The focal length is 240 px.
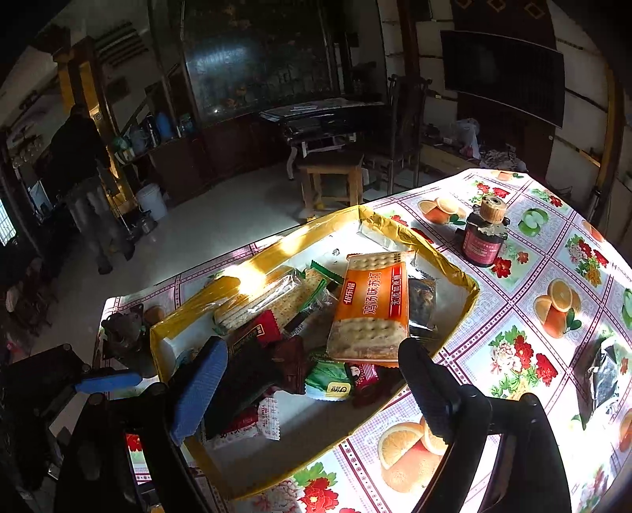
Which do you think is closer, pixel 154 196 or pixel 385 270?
pixel 385 270

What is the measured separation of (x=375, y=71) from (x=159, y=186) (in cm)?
298.3

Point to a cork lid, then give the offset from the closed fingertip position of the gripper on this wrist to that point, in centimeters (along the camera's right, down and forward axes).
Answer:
(493,210), offset (20.5, -10.7, 8.3)

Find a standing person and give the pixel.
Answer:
(79, 158)

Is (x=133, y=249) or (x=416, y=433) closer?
(x=416, y=433)

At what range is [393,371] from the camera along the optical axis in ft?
0.597

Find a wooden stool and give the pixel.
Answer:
[332, 174]

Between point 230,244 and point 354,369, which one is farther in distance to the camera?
point 230,244

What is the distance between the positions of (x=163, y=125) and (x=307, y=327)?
2.817 meters

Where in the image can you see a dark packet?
(600, 379)

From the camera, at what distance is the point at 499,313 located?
21.4 cm

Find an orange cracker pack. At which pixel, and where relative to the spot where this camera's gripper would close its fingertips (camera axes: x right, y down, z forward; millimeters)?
(371, 308), offset (44, -9, 50)

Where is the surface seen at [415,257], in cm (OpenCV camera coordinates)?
(12.2, -1.7, 26.7)

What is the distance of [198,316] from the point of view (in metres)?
0.244

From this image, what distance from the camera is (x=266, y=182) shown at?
237.1 cm

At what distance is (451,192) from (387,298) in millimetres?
343

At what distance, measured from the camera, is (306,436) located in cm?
16.7

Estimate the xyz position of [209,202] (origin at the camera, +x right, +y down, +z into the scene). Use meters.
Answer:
(-1.051, -0.724, 2.274)

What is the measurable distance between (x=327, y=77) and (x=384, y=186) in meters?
1.946

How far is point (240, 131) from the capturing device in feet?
7.773

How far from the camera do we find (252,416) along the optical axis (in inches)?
6.47

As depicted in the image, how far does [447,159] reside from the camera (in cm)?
176.0
